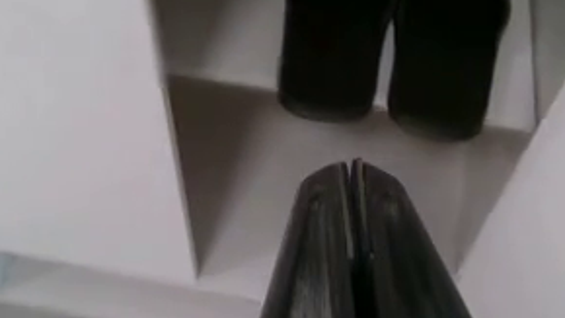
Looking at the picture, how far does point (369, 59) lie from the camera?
0.58 m

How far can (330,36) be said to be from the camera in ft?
1.95

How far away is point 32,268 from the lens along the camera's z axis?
2.890 ft

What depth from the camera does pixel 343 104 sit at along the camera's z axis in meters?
0.56

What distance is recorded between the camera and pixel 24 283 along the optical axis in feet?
2.85

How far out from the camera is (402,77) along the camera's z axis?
1.813 feet

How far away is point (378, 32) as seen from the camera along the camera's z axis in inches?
23.16

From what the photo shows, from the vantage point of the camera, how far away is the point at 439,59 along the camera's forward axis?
1.781 feet

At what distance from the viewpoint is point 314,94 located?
56.4cm
